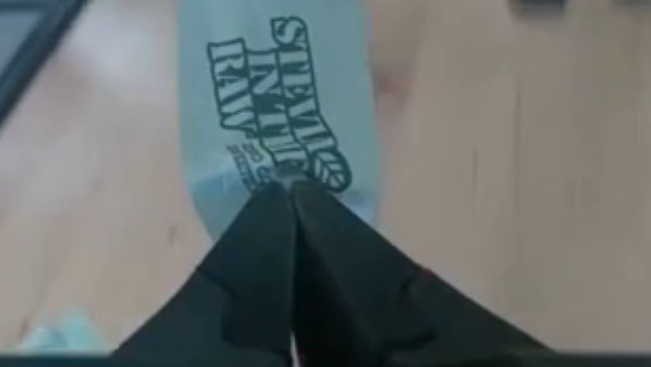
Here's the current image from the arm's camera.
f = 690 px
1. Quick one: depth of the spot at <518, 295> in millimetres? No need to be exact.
264
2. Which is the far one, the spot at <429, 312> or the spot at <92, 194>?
spot at <92, 194>
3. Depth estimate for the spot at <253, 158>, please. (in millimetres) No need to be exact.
113
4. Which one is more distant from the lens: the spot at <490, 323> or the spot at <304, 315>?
spot at <304, 315>
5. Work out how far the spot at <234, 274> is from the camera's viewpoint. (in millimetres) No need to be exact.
74
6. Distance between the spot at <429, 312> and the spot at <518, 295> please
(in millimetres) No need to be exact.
204
